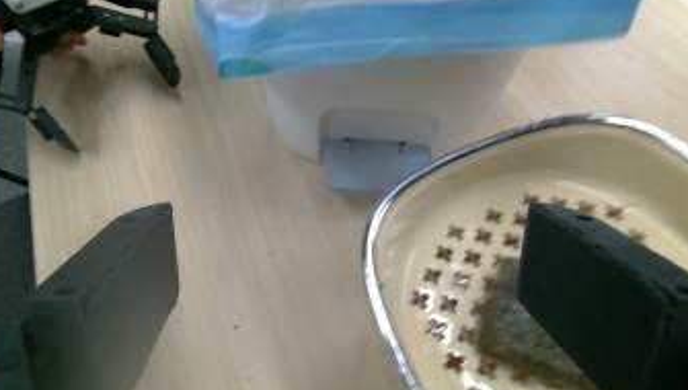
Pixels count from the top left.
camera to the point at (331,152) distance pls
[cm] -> Estimated at 30 cm.
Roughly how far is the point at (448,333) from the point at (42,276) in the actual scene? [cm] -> Roughly 26 cm in a straight line.
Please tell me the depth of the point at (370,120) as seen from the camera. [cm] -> Estimated at 28 cm.
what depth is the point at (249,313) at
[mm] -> 271 mm.
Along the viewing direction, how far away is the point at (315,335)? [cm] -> I'd estimate 27 cm.
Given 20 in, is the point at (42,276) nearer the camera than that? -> yes
